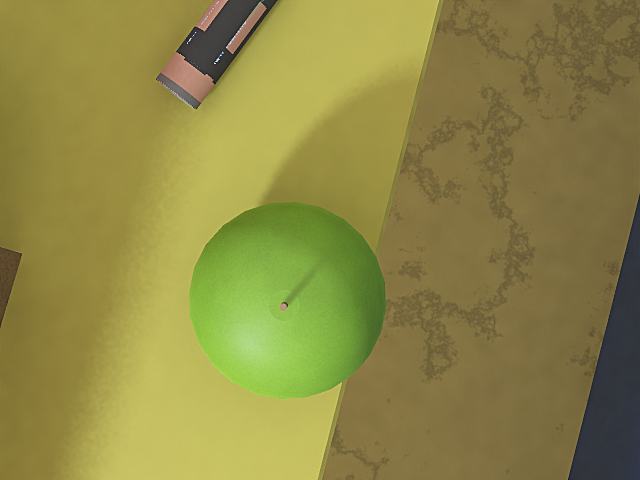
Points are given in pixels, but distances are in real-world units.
Q: Calculate the distance from point (461, 395) to point (118, 366). Answer in a sentence.
A: I'd say 79.6 cm.
Q: Compute the norm of the vector from point (405, 343) to point (338, 163). Tell me briefly.
A: Close to 76.2 cm.
Q: Tell me if point (40, 387) is nearer to the camera than 20 cm. Reply YES or NO.
A: NO
Q: What's the depth of point (461, 395) in this frame? Answer in a sentence.
A: Its depth is about 112.7 cm.
Q: Depth to point (415, 398), please. Tell me briefly.
A: About 112.7 cm.
Q: is point (284, 342) nearer to camera compared to point (338, 163)
Reply YES or NO.
A: YES
Q: What depth would a depth sensor at the camera report for point (405, 343)? Tell me briefly.
A: About 112.7 cm from the camera.
